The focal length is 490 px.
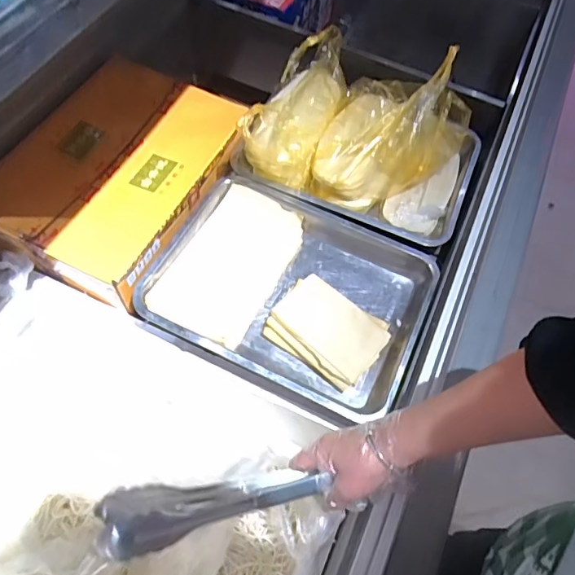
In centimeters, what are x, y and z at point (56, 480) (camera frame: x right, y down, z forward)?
(-33.2, 27.7, 69.7)

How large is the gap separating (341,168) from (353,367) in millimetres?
324

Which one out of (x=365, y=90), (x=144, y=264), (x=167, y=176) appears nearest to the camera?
(x=144, y=264)

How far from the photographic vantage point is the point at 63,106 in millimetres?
810

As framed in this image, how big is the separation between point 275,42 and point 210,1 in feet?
0.511

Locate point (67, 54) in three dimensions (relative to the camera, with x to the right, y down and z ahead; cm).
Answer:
(-36.1, -38.1, 80.5)

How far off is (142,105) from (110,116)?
60 mm

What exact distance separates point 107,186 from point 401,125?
475 mm

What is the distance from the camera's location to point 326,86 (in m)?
0.862

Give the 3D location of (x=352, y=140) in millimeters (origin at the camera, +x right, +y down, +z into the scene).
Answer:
(107, -244, 811)

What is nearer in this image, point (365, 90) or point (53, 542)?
point (53, 542)

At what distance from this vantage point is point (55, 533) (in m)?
0.648

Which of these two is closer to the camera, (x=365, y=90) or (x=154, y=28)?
(x=365, y=90)

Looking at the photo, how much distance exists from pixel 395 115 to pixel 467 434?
1.805 feet

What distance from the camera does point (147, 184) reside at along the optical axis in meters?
0.761

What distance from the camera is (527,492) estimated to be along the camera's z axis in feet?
3.697

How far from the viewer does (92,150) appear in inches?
31.37

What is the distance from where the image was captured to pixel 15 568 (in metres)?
0.578

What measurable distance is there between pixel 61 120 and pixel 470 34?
984mm

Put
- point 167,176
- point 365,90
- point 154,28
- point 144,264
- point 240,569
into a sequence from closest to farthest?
point 240,569, point 144,264, point 167,176, point 365,90, point 154,28

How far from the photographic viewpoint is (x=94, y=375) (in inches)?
28.84

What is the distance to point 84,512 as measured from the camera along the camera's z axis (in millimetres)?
676

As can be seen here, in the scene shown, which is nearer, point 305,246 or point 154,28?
point 305,246
